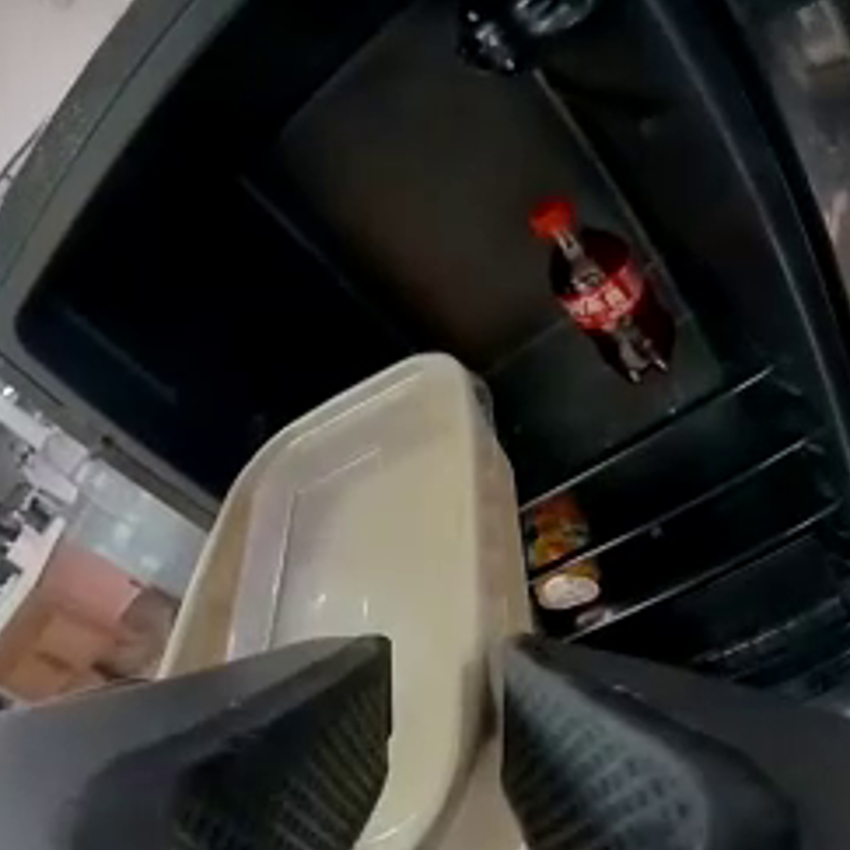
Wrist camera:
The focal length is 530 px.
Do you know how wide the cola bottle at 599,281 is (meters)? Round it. 0.07 meters
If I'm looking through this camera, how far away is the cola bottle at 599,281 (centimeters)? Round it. 38 centimeters
